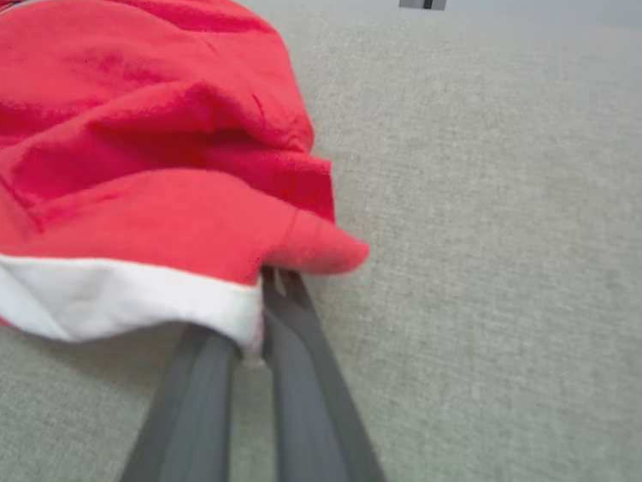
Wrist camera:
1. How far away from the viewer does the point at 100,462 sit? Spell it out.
twelve centimetres
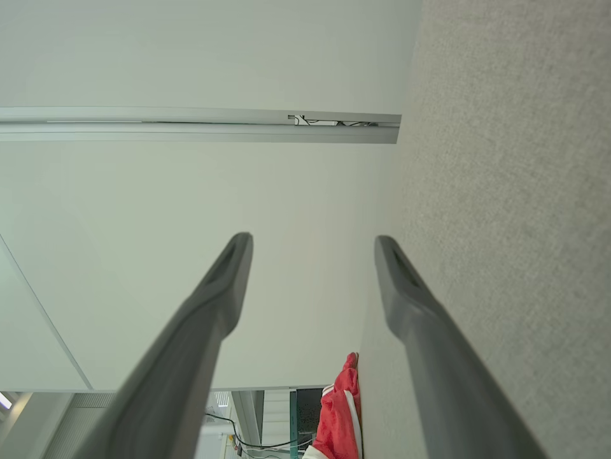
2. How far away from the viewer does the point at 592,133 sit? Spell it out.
twelve centimetres
